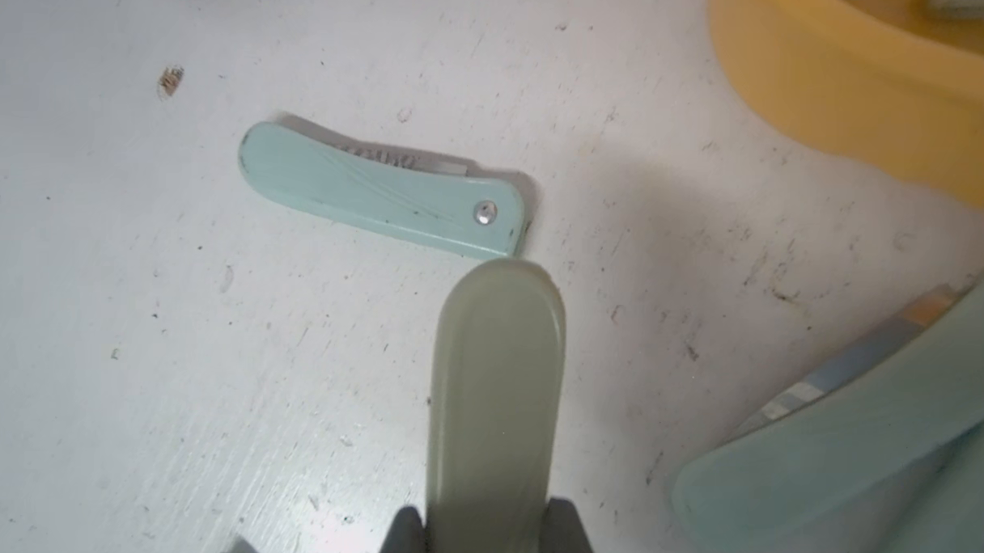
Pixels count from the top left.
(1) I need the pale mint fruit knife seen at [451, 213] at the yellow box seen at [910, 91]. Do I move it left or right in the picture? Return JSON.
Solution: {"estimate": "right"}
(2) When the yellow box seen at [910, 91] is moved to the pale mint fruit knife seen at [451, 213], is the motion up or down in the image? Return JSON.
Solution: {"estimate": "down"}
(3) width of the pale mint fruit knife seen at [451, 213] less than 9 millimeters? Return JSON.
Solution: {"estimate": false}
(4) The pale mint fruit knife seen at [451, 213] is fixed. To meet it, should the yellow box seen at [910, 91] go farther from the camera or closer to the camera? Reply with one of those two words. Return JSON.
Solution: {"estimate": "farther"}
